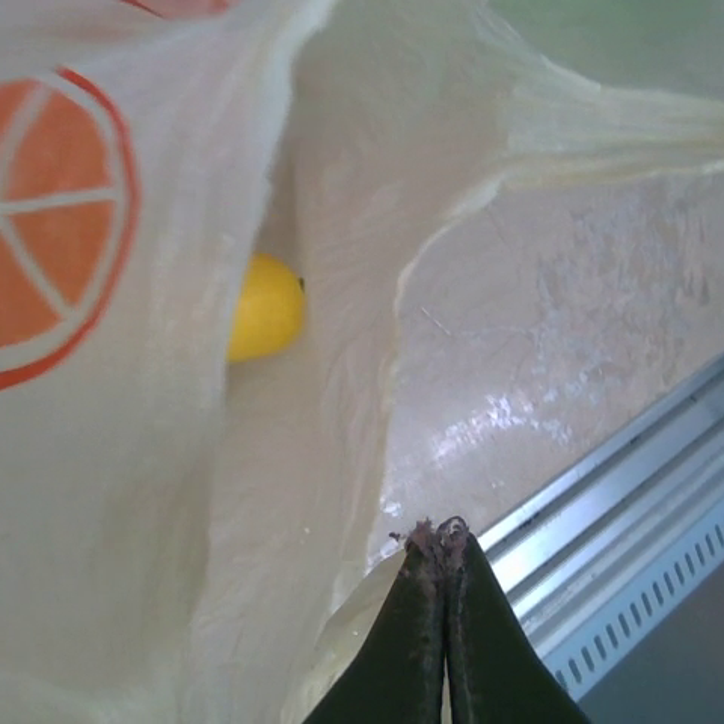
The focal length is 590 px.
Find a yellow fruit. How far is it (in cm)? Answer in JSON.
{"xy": [267, 306], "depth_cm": 23.7}
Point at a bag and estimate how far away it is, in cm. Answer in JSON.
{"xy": [141, 500], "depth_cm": 25.1}
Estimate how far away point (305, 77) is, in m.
0.285
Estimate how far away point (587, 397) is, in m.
0.361
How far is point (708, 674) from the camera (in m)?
0.407
